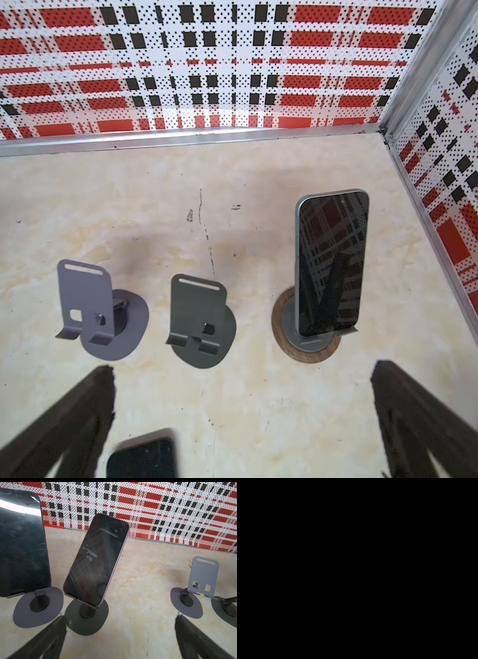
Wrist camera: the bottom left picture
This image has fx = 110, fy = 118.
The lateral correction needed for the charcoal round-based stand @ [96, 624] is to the left.
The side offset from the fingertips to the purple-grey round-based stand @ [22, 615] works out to 18 cm to the left.
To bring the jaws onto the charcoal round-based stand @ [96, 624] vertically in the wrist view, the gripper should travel 12 cm down.
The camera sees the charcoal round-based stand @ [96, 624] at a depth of 22 cm.
